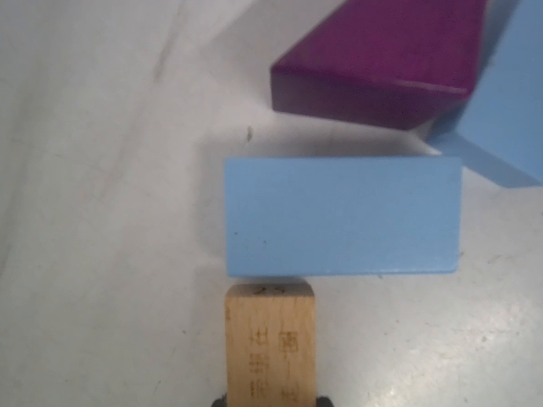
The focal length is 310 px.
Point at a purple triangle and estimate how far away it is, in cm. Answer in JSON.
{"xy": [387, 42], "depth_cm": 6.0}
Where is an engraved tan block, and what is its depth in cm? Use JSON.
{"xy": [269, 341], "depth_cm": 7.6}
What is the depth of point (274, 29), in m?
0.083
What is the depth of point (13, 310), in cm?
9.2
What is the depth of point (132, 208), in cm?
8.9
